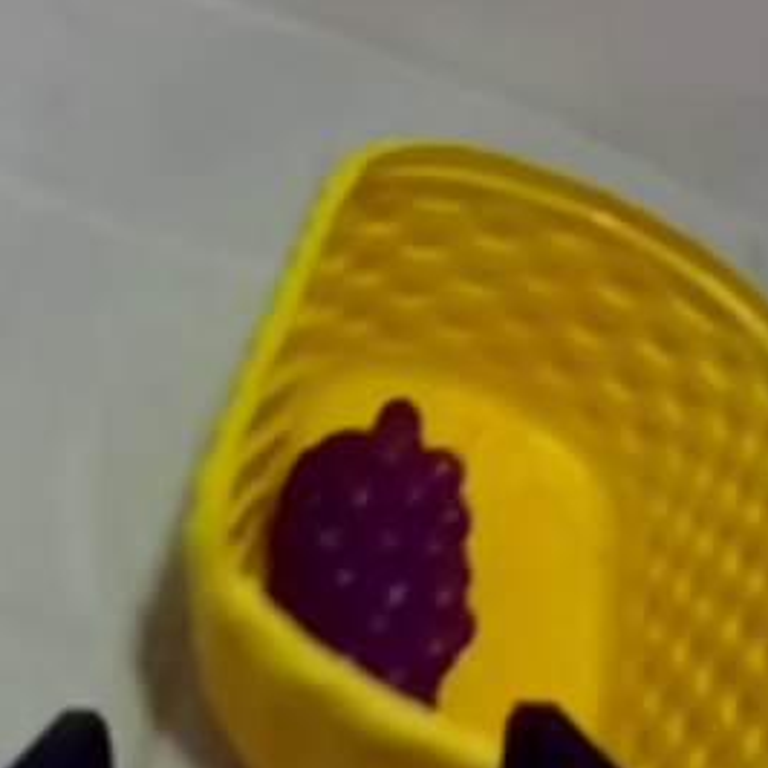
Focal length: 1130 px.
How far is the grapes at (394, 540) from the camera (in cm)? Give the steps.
True size ≈ 6.3 cm
Endpoints: (287, 480), (470, 584)
Size in pixels = √((470 − 287)² + (584 − 480)²) = 210 px
Depth = focal length × true size ÷ size in pixels = 1130 × 6.3 ÷ 210 = 33.9 cm
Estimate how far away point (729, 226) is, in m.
0.56
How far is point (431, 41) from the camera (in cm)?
54.8
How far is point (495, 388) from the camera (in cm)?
42.1
